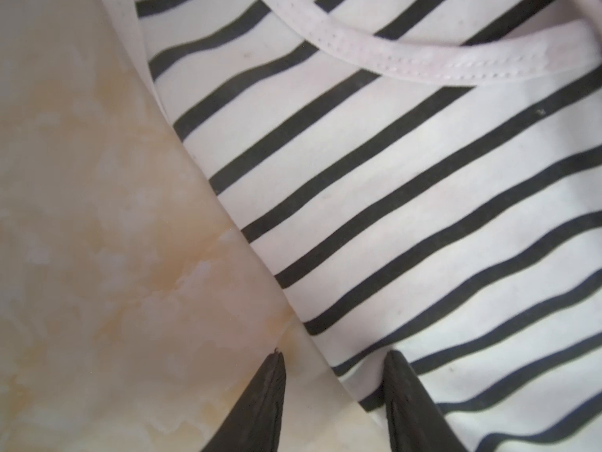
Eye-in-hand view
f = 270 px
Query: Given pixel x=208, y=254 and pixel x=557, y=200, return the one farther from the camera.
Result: pixel x=208, y=254
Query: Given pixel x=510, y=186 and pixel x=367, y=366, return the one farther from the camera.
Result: pixel x=367, y=366
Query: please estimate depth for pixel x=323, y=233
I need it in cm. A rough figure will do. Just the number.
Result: 9
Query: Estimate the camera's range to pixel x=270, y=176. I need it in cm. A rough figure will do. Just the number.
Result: 9
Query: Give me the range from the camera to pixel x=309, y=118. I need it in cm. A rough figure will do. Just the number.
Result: 8
